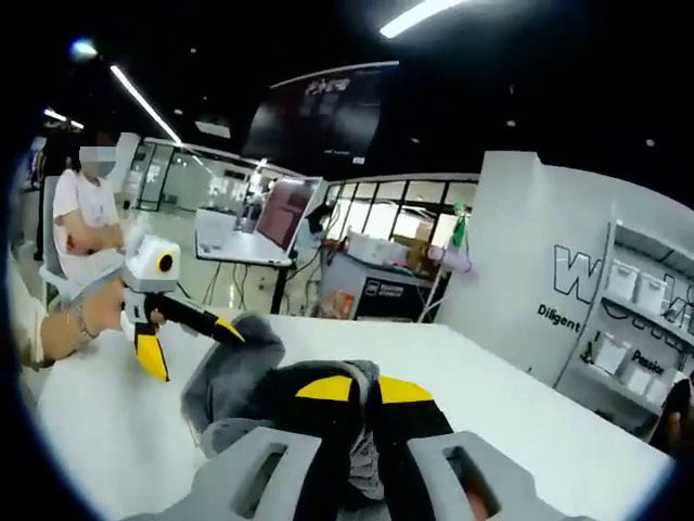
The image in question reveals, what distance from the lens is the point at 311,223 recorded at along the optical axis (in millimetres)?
2672

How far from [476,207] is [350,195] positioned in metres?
4.279

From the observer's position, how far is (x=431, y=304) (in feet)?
8.370

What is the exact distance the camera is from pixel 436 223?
3.734 m

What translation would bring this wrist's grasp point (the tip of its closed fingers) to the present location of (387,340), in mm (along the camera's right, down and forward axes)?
(68, 142, 513)

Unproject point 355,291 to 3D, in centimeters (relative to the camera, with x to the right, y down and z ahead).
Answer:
(-4.9, 19.4, 226.8)

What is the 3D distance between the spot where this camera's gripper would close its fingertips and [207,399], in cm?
25.1

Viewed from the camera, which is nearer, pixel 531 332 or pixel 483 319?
pixel 531 332

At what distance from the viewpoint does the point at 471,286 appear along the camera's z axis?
2410mm

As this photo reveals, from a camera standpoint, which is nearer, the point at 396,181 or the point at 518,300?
the point at 518,300

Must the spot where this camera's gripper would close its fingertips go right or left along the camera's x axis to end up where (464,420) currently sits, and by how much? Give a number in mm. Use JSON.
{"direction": "right", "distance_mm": 190}

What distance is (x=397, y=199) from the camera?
469.2 cm

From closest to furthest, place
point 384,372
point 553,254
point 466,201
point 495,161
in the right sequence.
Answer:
point 384,372 < point 553,254 < point 495,161 < point 466,201

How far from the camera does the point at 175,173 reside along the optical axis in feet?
14.024

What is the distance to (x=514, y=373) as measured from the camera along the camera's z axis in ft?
1.949

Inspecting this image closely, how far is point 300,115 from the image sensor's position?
0.595 m

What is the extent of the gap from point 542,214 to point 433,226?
208.7 centimetres

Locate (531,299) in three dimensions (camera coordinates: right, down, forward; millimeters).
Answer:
(1782, 282, 1888)

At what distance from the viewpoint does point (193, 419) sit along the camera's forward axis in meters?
0.178

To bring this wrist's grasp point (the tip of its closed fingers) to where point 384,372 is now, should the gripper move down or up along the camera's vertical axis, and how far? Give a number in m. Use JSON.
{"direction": "down", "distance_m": 0.163}

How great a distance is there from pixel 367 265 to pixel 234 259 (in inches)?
68.77

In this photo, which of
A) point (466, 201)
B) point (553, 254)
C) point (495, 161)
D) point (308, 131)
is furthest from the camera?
point (466, 201)

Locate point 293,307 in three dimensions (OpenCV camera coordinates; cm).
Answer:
(-76.9, 41.3, 255.0)

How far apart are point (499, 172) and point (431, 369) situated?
266.0cm

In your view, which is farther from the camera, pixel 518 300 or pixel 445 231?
pixel 445 231

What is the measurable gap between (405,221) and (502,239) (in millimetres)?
2401

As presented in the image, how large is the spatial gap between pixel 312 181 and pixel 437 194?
373.6cm
